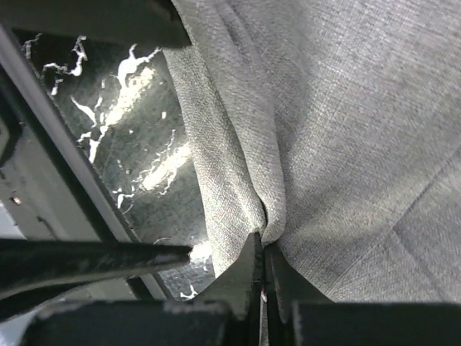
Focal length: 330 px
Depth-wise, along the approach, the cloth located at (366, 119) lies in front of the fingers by 0.8 cm.
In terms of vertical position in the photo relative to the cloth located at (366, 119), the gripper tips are further down.
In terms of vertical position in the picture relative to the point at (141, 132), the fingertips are further down.
